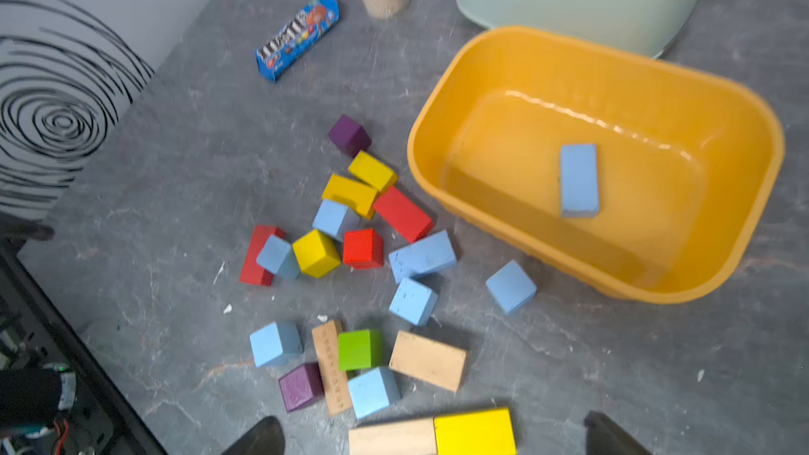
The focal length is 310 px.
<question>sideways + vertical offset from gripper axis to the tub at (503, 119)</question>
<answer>Approximately 2.7 in right and 2.3 in up.</answer>
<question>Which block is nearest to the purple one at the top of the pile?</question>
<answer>A yellow block is right next to the upper purple block.</answer>
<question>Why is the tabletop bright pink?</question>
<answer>It isn't pink; it's grey.</answer>
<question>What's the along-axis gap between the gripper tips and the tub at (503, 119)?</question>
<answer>Something like 11.1 in.</answer>
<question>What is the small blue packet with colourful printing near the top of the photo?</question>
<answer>It looks like a small packaged item in a blue printed wrapper, perhaps a snack or sweets.</answer>
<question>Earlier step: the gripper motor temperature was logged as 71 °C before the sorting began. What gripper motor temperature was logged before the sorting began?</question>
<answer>The gripper motor temperature was logged as 71 °C.</answer>
